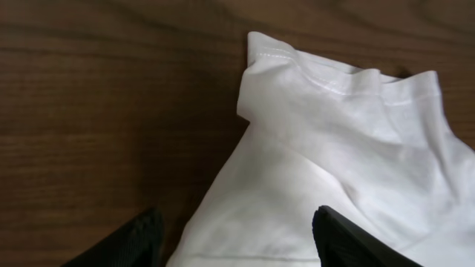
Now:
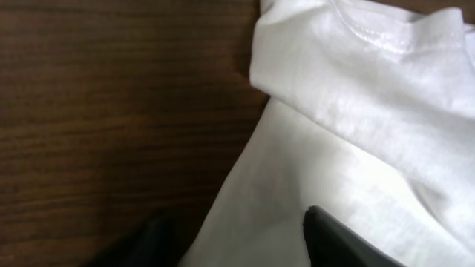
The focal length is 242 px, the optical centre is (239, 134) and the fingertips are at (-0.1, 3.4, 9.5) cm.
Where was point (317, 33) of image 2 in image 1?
[281, 83]
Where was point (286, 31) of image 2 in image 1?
[262, 80]
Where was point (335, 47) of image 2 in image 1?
[293, 92]
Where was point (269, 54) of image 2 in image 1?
[251, 94]
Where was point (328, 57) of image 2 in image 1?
[287, 99]
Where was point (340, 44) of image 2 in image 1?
[298, 89]
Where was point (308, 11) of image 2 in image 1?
[277, 67]
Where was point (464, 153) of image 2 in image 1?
[370, 164]
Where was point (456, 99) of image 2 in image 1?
[376, 128]
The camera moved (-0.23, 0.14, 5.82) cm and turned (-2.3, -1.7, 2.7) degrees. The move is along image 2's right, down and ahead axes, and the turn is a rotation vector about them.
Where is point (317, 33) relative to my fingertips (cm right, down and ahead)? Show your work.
In image 1: (281, 83)
Lens distortion: small
Corrected for the turn = (281, 83) rotated by (2.3, 1.7, -2.7) degrees = (286, 70)
Shift in y = 70 - 33 = 37 px
Pixels from centre = 70 - 134 = -64 px
Depth = (focal length * move down - pixels from centre * move ahead) / shift = (242 * 0.14 - (-64) * 5.82) / 37 = (33.88 - (-372.48)) / 37 = 406.36 / 37 = 11.0 cm
Right of the camera = (x - centre x) * depth / focal length = (317 - 239) * 11.0 / 242 = 3.5 cm
Down from the camera = (y - centre y) * depth / focal length = (33 - 134) * 11.0 / 242 = -4.6 cm
Offset = (right, down, depth) - fingertips = (3.5, -4.6, 11.0) - (-0.1, 3.4, 9.5) = (3.6, -8.0, 1.5) cm
Is that point where the fingertips would close? no
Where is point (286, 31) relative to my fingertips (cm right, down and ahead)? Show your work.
In image 1: (262, 80)
Lens distortion: small
Corrected for the turn = (262, 80) rotated by (2.3, 1.7, -2.7) degrees = (267, 68)
Shift in y = 68 - 31 = 37 px
Pixels from centre = 68 - 134 = -66 px
Depth = (focal length * move down - pixels from centre * move ahead) / shift = (242 * 0.14 - (-66) * 5.82) / 37 = (33.88 - (-384.12)) / 37 = 418 / 37 = 11.3 cm
Right of the camera = (x - centre x) * depth / focal length = (286 - 239) * 11.3 / 242 = 2.2 cm
Down from the camera = (y - centre y) * depth / focal length = (31 - 134) * 11.3 / 242 = -4.8 cm
Offset = (right, down, depth) - fingertips = (2.2, -4.8, 11.3) - (-0.1, 3.4, 9.5) = (2.3, -8.2, 1.8) cm
Is that point where the fingertips would close? no
